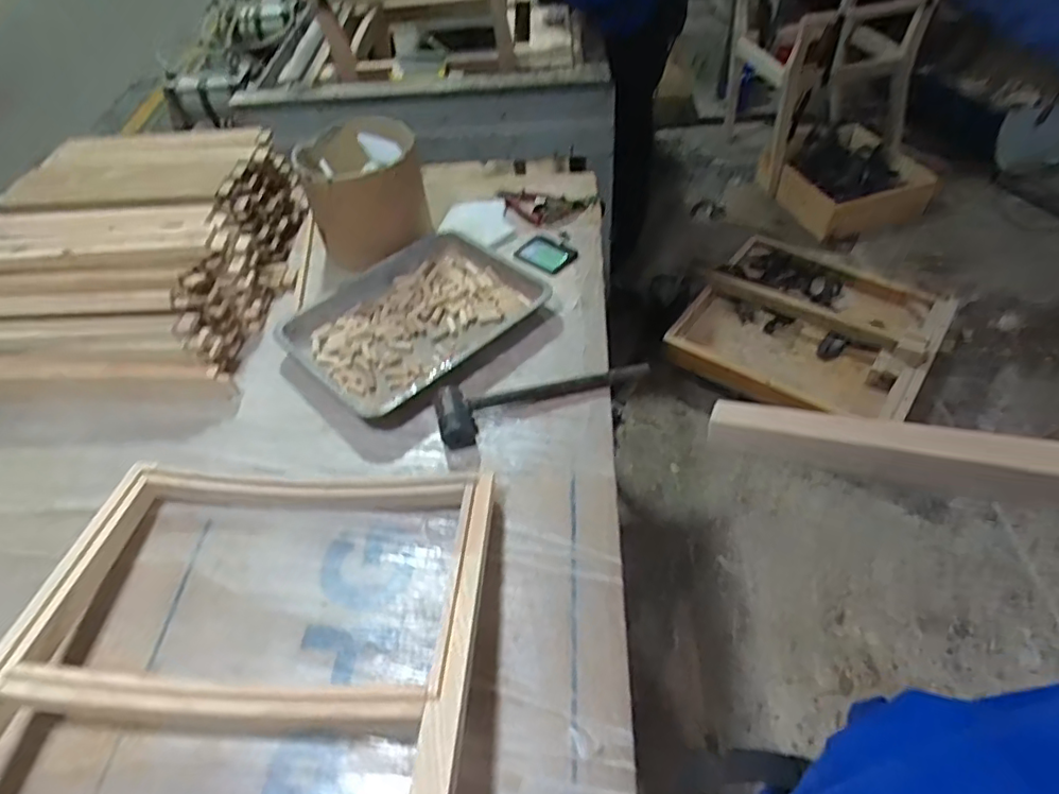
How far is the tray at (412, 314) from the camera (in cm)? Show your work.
Edge pixels: (318, 381), (505, 258)
Physical size ≈ 37.2 cm
Size in the image = √((505 - 318)² + (381 - 258)²) = 224 px
Focal length ≈ 630 px
Depth = focal length × physical size / size in the image = 630 × 37.2 / 224 = 104.6 cm
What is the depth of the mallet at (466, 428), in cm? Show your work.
Edge pixels: (436, 395), (650, 370)
Physical size ≈ 32.1 cm
Size in the image = √((650 - 436)² + (395 - 370)²) = 215 px
Depth = focal length × physical size / size in the image = 630 × 32.1 / 215 = 94.1 cm
